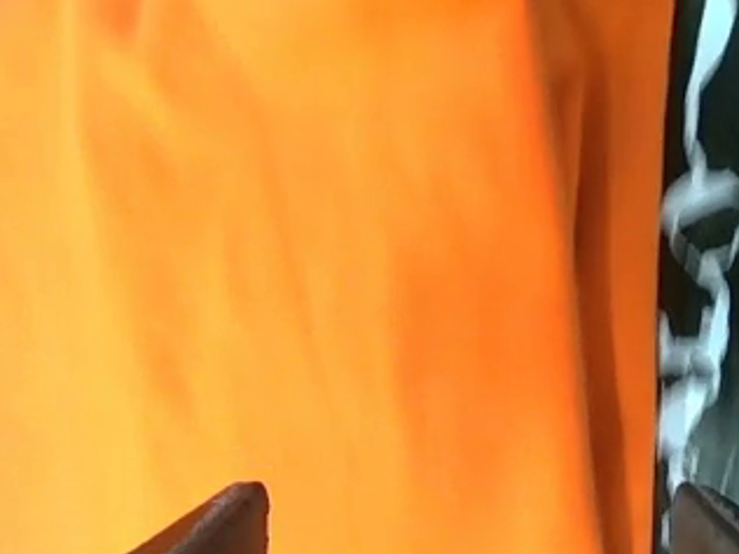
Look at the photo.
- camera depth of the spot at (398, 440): 0.199 metres
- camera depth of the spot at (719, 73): 0.175 metres
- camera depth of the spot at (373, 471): 0.204 metres
